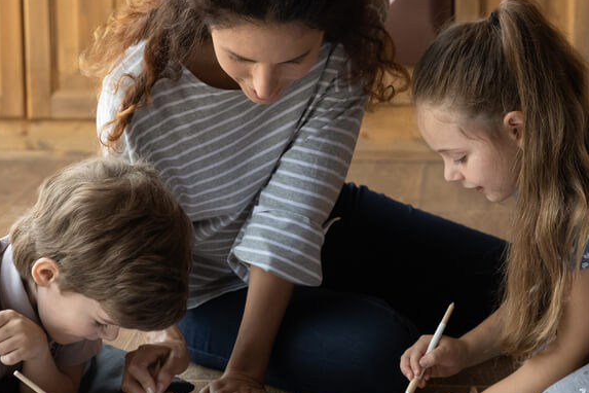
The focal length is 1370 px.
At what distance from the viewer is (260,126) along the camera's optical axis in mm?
1813

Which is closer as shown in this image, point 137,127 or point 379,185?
point 137,127

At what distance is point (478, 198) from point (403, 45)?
0.47 metres

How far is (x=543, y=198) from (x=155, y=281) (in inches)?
16.7

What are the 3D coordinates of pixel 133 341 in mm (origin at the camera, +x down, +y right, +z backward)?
(215, -240, -2031)

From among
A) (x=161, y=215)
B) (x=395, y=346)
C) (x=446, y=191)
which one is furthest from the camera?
(x=446, y=191)

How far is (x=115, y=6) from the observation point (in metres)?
3.27

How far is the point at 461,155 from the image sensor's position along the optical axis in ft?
4.93

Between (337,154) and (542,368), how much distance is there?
1.30 ft

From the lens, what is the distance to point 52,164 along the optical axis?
3.32 metres

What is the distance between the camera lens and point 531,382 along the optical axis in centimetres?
161

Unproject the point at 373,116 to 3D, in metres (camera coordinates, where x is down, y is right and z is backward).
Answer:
(-0.19, 0.19, -3.34)

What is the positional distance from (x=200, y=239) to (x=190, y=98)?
20 centimetres

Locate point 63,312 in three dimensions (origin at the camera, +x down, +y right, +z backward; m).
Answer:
(0.13, -0.26, -1.50)

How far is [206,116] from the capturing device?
5.89 feet

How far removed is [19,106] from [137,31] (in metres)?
1.69

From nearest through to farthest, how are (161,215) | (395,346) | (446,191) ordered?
(161,215)
(395,346)
(446,191)

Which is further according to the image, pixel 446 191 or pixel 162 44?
pixel 446 191

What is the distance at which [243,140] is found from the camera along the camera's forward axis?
1813 mm

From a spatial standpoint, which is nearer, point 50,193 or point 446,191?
point 50,193

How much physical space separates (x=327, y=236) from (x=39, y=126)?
158 cm

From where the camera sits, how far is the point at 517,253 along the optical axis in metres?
1.51

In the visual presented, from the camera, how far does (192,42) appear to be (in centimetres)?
169
